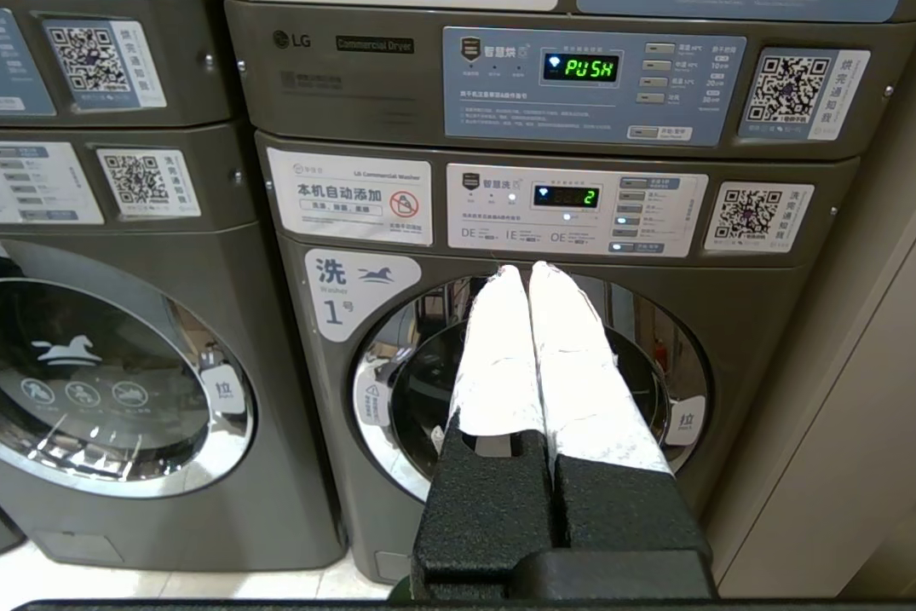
Operator: Can you tell whether the QR sticker seen at 147,175 is broader than 0.06 metres?
[A] Yes [B] No
Robot: [A] Yes
